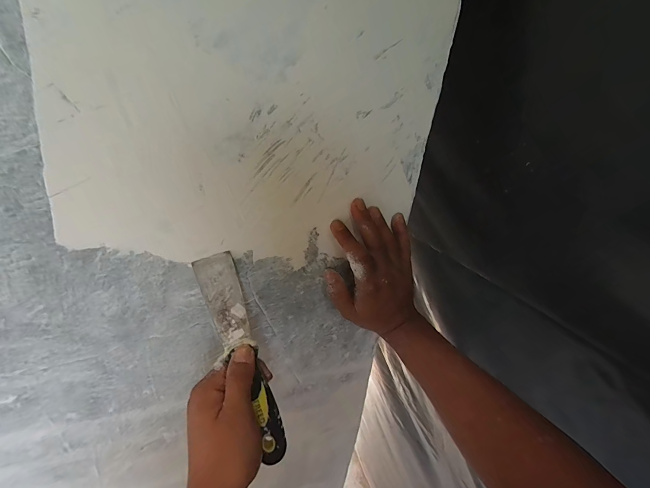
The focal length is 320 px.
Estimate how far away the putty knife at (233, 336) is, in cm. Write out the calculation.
Opposite edges: (207, 257), (271, 466)
Actual span across the line of sight ≈ 20.6 cm
Span in pixels = sqrt((271 - 207)^2 + (466 - 257)^2) = 219 px
Distance from the camera = focal length * actual span / span in pixels = 320 * 20.6 / 219 = 30.1 cm
